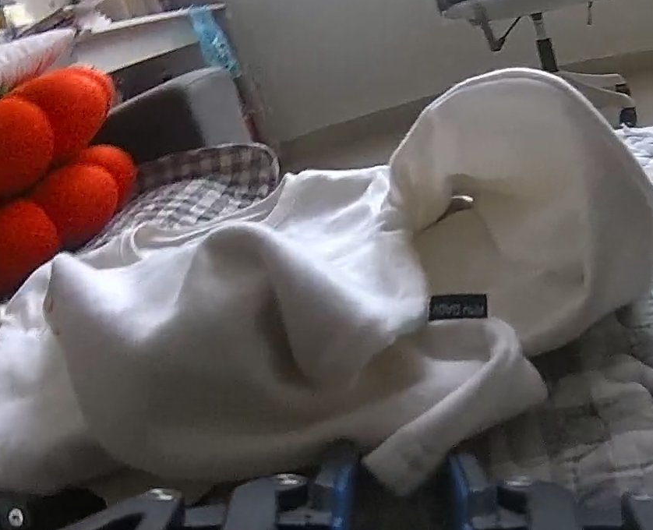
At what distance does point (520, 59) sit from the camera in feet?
6.85

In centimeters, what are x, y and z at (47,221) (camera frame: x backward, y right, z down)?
(-66.7, -35.0, -5.9)

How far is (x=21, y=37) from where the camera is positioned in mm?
1327

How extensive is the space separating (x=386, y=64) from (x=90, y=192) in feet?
5.73

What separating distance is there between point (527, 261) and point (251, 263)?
116mm

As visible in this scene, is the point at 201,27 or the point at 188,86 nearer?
the point at 188,86

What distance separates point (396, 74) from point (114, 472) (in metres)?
2.23

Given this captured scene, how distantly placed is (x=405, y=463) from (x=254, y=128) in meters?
2.20

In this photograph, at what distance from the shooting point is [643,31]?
193.2 centimetres

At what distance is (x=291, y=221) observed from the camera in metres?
0.39

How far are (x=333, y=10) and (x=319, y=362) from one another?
224.7cm

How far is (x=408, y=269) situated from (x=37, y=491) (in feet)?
0.57

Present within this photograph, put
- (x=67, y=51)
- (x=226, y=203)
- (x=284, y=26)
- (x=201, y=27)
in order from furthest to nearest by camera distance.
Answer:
(x=284, y=26)
(x=201, y=27)
(x=67, y=51)
(x=226, y=203)

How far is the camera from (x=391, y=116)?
2.29m

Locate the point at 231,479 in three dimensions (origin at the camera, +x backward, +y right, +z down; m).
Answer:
(-0.162, -0.029, 0.062)

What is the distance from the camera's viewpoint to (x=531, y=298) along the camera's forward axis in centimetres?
20.0

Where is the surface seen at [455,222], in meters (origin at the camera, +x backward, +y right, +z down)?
(-0.269, 0.060, -0.020)

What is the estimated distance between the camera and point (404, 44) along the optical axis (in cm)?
216.7

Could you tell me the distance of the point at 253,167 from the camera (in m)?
0.84

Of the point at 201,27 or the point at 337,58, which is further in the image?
the point at 337,58

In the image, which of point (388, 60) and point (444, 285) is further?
point (388, 60)

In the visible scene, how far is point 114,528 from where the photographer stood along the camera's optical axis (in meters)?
0.08

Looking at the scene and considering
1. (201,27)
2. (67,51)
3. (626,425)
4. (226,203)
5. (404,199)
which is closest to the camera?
(626,425)
